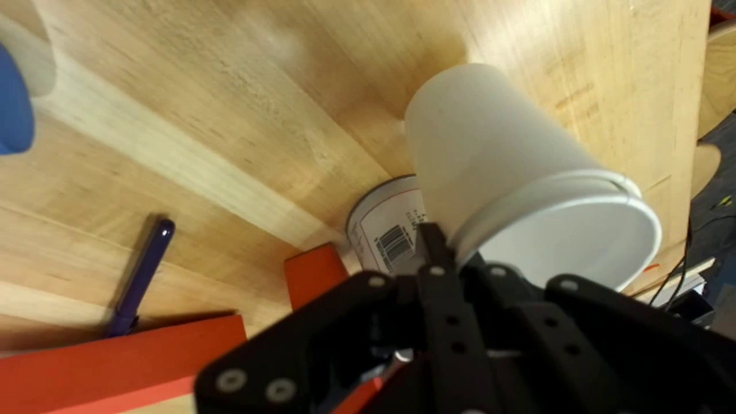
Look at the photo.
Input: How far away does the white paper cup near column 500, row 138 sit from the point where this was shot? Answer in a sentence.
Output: The white paper cup near column 500, row 138 has a depth from the camera of 0.161 meters.
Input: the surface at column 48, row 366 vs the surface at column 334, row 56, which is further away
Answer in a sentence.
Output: Comparing how far the surface at column 48, row 366 and the surface at column 334, row 56 are from the camera, the farther is the surface at column 48, row 366.
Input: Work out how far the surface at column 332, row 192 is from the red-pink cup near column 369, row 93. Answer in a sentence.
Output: No red-pink cup in view, so I can't say.
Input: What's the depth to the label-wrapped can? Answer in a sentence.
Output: The distance between the lens and the label-wrapped can is 0.246 meters.
